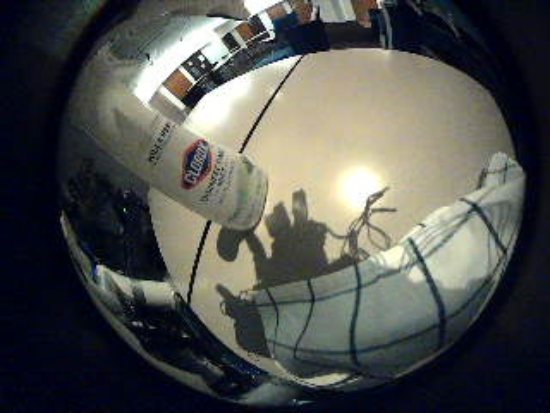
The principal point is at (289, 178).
How much distance separates the camera from the spot at [256, 117]? [cm]
27.9
i need the depth for the spot at [360, 136]
[cm]
16.4
Depth comparison between the spot at [342, 154] and the spot at [303, 135]: which is farther?
spot at [303, 135]
Range to the spot at [334, 250]? [cm]
12.1
What's the spatial distance between the spot at [253, 203] and the spot at [342, 154]? [cm]
13.1
does the spot at [258, 183] exceed 30 cm in distance from the camera
(Y/N)
N.
